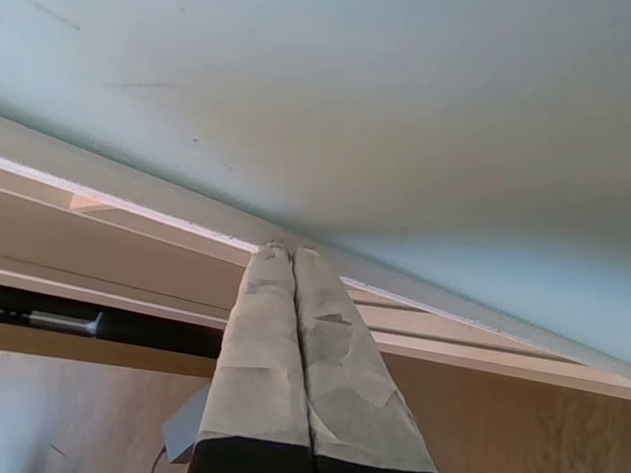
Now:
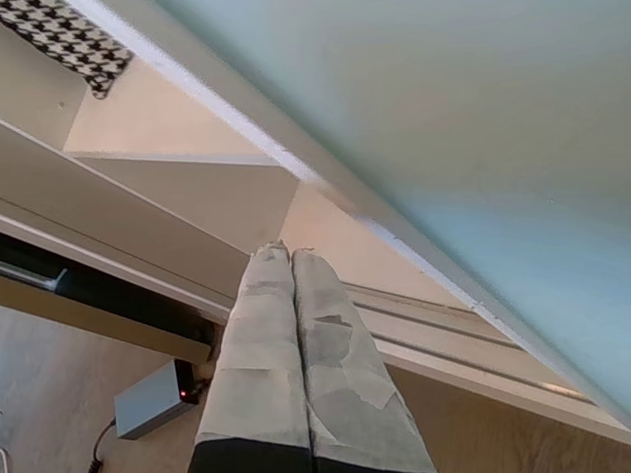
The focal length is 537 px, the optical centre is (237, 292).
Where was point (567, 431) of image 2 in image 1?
[588, 397]
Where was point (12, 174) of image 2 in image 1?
[31, 237]
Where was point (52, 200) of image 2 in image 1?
[70, 253]
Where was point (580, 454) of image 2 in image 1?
[605, 418]
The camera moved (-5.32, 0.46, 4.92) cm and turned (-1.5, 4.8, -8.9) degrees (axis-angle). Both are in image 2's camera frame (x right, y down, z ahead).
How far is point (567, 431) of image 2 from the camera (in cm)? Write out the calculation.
Match in image 1: (588, 397)
Lens distortion: small
With the camera's turn undone = (588, 397) rotated by (1.5, -4.8, 8.9) degrees = (507, 425)
Disparity in x = 507 - 567 = -60 px
Pixels from centre = 507 - 237 = 270 px
Depth = (focal length × move right - pixels from centre × move ahead) / disparity = (537 × (-5.32) - 270 × 4.92) / (-60) = (-2856.84 - 1328.4) / (-60) = -4185.24 / (-60) = 69.8 cm
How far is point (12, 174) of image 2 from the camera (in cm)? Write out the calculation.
Match in image 1: (31, 237)
Lens distortion: small
With the camera's turn undone = (31, 237) rotated by (1.5, -4.8, 8.9) degrees = (-10, 184)
Disparity in x = -10 - 12 = -22 px
Pixels from centre = -10 - 237 = -247 px
Depth = (focal length × move right - pixels from centre × move ahead) / disparity = (537 × (-5.32) - (-247) × 4.92) / (-22) = (-2856.84 - (-1215.24)) / (-22) = -1641.6 / (-22) = 74.6 cm
